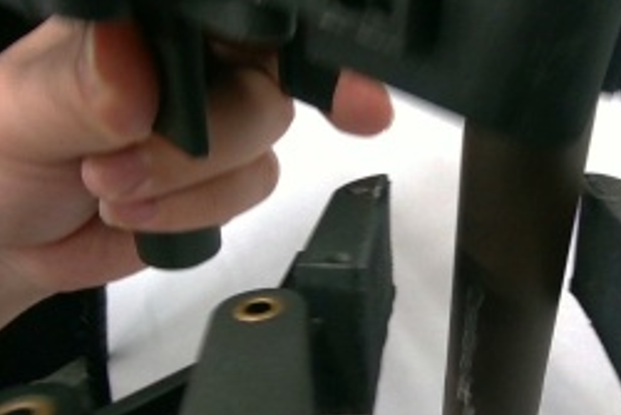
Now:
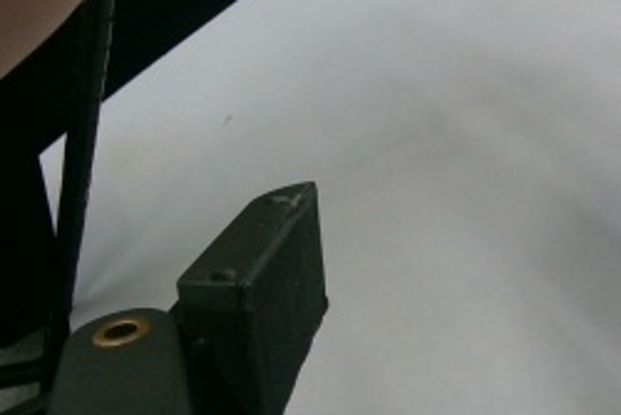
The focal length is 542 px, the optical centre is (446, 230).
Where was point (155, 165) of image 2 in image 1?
hidden
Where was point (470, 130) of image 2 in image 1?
hidden
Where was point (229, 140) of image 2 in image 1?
hidden
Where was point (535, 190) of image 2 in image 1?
hidden
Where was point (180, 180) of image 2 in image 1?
hidden
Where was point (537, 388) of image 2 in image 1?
out of view
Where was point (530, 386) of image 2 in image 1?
out of view
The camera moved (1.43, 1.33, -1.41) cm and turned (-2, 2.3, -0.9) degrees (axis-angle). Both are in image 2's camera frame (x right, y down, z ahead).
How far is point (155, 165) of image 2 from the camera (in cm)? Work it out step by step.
Match in image 1: hidden, so can't triangulate
Depth by eye ≈ 33.8 cm
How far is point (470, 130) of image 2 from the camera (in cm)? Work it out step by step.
Match in image 1: hidden, so can't triangulate
Depth by eye ≈ 24.6 cm
